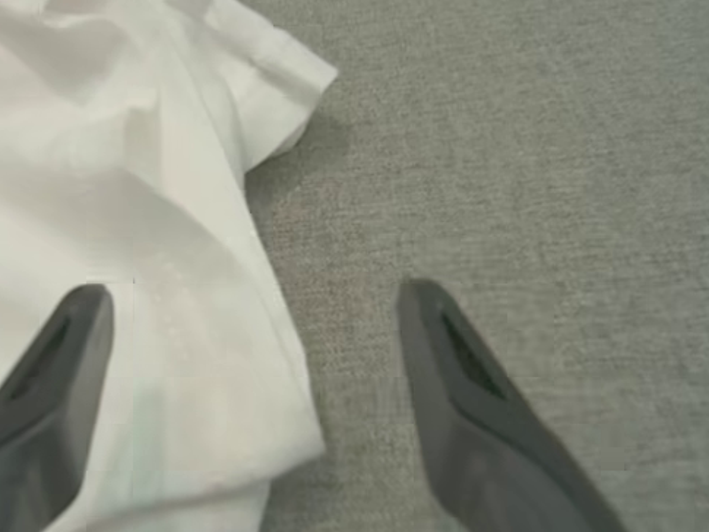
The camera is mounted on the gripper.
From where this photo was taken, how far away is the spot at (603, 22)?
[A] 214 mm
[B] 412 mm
A
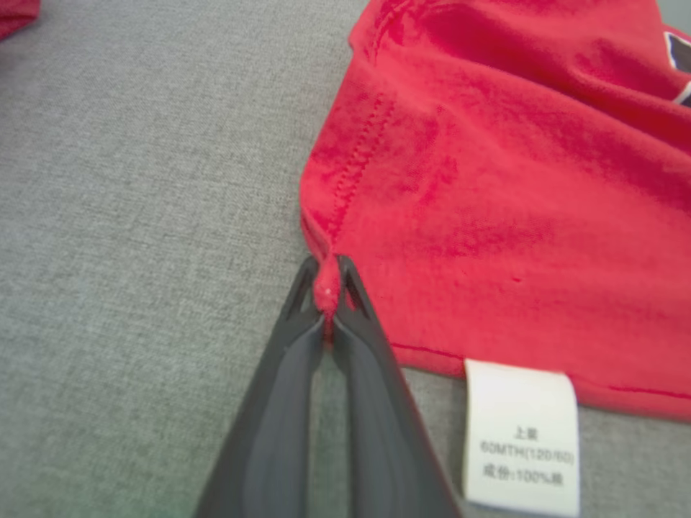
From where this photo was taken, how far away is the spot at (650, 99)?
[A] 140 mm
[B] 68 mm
A
